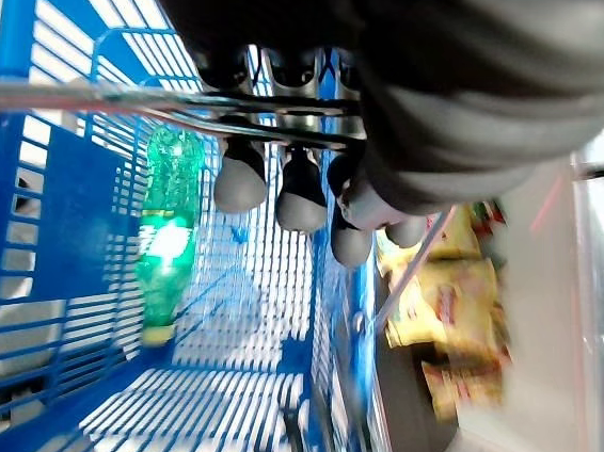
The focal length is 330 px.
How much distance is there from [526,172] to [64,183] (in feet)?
1.038

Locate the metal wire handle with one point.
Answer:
(115,96)

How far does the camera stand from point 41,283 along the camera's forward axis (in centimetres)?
26.2

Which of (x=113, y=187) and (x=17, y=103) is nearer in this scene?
(x=17, y=103)

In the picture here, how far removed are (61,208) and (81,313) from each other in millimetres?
98

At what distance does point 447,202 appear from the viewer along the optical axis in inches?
2.96

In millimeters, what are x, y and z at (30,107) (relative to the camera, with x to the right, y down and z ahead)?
(-102, -45, 128)

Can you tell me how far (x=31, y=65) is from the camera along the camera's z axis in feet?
0.784

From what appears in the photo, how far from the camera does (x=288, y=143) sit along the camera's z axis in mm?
123

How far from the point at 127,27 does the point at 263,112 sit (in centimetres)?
27.4

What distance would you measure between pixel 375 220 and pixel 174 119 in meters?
0.078

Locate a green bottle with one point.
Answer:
(170, 229)

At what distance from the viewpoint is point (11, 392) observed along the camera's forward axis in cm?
24.0

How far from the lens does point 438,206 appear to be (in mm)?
78

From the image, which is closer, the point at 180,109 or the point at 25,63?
the point at 180,109

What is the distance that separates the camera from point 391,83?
60mm

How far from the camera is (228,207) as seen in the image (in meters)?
0.117

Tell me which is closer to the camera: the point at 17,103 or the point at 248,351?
the point at 17,103

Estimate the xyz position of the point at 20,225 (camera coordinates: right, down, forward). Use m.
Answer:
(-0.204, 0.000, 0.244)
